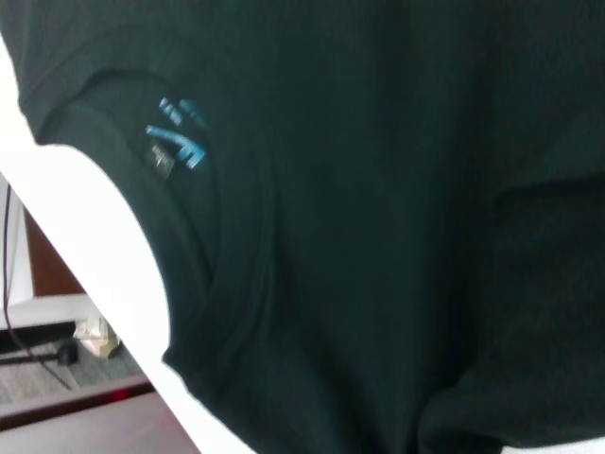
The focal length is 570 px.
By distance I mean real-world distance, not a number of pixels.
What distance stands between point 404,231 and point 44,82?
237 mm

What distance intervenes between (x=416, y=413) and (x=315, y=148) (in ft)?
0.371

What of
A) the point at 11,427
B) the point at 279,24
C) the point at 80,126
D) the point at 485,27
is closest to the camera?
the point at 485,27

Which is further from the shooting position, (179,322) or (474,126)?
(179,322)

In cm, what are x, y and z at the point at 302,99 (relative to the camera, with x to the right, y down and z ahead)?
(-0.2, -5.5, 24.5)

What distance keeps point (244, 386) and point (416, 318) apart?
0.091m

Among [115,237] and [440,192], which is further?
[115,237]

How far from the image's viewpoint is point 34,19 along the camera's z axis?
1.129 feet

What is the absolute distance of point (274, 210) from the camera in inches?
9.87

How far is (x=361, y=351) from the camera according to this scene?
23.1 centimetres

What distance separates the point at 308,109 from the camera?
243 millimetres

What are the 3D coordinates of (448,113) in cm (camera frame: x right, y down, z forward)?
(5.1, -4.2, 21.1)

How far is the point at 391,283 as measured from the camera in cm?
22.3

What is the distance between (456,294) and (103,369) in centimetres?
139.2

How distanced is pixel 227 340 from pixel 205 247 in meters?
0.044

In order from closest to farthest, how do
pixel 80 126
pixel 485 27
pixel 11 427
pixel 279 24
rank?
pixel 485 27, pixel 279 24, pixel 80 126, pixel 11 427

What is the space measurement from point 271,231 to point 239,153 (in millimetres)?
40

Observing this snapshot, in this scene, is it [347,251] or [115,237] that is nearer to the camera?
[347,251]

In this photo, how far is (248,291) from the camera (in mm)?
258

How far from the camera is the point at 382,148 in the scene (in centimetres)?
22.5

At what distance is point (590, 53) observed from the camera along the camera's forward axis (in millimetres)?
189

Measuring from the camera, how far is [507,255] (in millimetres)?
204

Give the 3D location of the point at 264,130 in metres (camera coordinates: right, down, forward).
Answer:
(-0.020, -0.043, 0.254)
